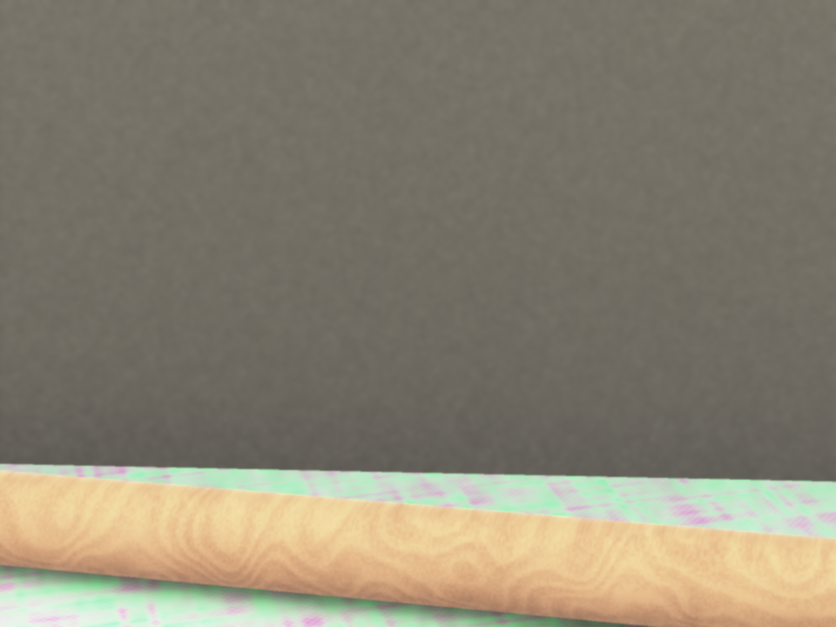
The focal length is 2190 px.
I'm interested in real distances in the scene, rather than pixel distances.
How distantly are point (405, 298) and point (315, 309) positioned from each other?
0.03m

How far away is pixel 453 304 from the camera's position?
61.5cm

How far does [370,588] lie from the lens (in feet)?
1.77

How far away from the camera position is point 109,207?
620 mm

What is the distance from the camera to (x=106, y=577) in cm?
56.9

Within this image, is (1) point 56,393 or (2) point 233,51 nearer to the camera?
(2) point 233,51

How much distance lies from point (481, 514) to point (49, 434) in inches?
6.49

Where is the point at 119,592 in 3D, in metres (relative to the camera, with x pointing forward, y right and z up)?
(0.560, -0.076, -0.071)

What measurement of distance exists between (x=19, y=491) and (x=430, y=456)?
0.411 ft

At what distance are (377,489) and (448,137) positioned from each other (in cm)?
10.2

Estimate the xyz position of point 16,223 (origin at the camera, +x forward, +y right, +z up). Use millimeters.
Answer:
(626, -115, 26)

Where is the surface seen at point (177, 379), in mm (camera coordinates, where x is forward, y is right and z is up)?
(634, -70, -19)

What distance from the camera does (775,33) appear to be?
1.904 feet

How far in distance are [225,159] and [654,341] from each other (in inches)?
5.11

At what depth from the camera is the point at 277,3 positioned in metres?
0.60

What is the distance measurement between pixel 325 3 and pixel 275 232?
67 millimetres

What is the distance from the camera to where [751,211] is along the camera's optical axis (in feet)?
1.96

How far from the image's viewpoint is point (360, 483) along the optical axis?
62.6cm

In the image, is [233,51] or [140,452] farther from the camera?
[140,452]

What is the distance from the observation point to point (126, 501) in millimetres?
556
